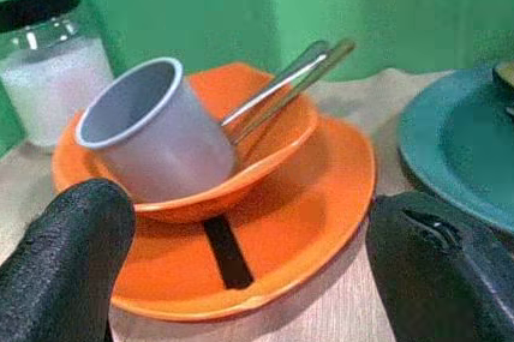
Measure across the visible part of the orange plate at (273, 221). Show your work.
True size ≈ 17.7 cm
Edges: (121, 306), (375, 165)
Apparent size = √((375 − 121)² + (306 − 165)²) = 291 px
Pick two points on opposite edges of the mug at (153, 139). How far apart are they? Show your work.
True size ≈ 6.9 cm
Edges: (108, 168), (204, 108)
Apparent size = √((204 − 108)² + (168 − 108)²) = 113 px
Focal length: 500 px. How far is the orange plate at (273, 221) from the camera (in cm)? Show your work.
Distance from the camera = focal length × true size / apparent size = 500 × 17.7 / 291 = 30.4 cm
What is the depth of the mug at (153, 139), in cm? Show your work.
Distance from the camera = focal length × true size / apparent size = 500 × 6.9 / 113 = 30.5 cm
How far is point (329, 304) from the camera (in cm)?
26.0
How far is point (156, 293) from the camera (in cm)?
28.1
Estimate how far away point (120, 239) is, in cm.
9.4
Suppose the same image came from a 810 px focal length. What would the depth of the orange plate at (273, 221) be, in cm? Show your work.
Distance from the camera = focal length × true size / apparent size = 810 × 17.7 / 291 = 49.3 cm
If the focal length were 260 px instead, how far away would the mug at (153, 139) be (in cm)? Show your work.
Distance from the camera = focal length × true size / apparent size = 260 × 6.9 / 113 = 15.9 cm
